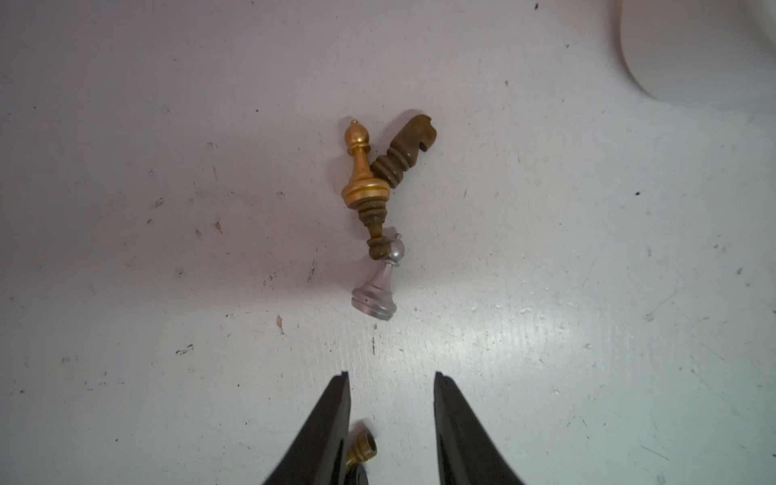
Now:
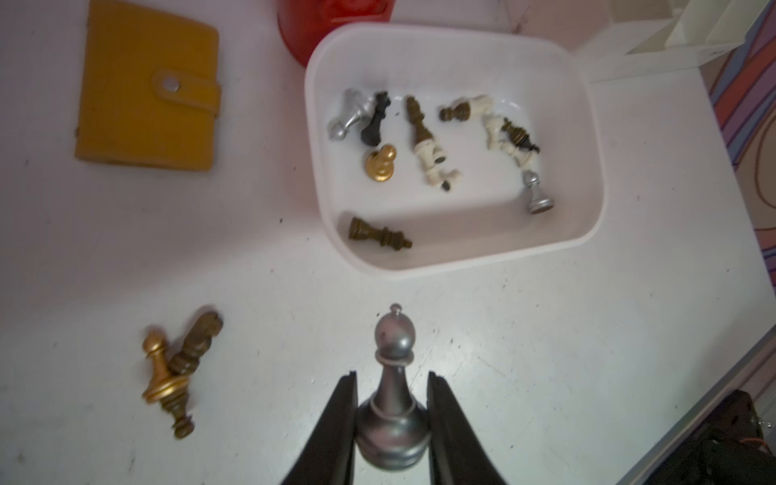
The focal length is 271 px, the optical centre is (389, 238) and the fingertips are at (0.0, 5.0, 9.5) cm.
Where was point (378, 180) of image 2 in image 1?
out of view
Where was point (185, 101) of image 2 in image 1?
out of view
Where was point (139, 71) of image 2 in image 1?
out of view
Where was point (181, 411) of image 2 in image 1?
[379, 227]
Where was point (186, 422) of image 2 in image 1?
[382, 241]
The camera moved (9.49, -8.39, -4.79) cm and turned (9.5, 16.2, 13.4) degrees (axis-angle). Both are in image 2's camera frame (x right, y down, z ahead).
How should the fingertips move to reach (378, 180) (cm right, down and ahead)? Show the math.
Match in image 1: out of view, so can't triangulate
Depth by eye: about 23.7 cm
Right of the camera: about -1.0 cm
Down from the camera: about -4.8 cm
From the fingertips = (right, down, depth) - fingertips = (-1.0, -4.8, 23.7) - (0.0, 5.0, 9.5) = (-1.0, -9.8, 14.2) cm
Between the fingers? no
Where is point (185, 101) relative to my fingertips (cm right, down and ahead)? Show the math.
Match in image 1: out of view, so can't triangulate
Depth by eye: about 19.1 cm
Right of the camera: about -14.4 cm
Down from the camera: about -9.0 cm
From the fingertips = (right, down, depth) - fingertips = (-14.4, -9.0, 19.1) - (0.0, 5.0, 9.5) = (-14.4, -14.0, 9.6) cm
Between the fingers? no
